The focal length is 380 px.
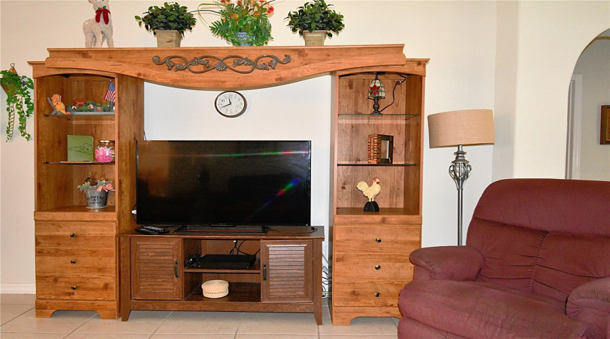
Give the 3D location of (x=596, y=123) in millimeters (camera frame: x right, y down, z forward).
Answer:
(2841, -453, 3732)

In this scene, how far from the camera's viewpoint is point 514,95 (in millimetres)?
2857

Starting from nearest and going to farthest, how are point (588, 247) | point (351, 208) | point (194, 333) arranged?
point (588, 247)
point (194, 333)
point (351, 208)

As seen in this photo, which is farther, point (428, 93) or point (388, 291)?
point (428, 93)

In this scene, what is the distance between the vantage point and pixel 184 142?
2834mm

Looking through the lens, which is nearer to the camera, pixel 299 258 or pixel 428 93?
pixel 299 258

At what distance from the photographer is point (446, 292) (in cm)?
182

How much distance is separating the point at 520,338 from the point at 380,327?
120cm

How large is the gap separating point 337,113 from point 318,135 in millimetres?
571

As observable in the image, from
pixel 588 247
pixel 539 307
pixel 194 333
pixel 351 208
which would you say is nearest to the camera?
pixel 539 307

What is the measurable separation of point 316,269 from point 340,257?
188 mm

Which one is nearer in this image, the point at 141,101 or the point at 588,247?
the point at 588,247

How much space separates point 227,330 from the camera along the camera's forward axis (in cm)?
253

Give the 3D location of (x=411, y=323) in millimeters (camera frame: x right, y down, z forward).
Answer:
(542, 784, 1953)

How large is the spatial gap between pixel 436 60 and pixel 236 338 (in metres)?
2.57

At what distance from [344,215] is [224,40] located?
5.70 ft

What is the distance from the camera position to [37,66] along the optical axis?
273 cm

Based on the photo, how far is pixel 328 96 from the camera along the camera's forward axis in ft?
10.3

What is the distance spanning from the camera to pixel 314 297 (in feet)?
8.64

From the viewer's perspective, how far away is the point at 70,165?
314 cm

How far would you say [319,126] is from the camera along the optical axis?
124 inches

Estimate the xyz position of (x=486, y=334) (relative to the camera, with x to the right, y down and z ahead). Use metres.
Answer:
(0.77, 0.70, 1.63)

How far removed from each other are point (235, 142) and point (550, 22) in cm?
247
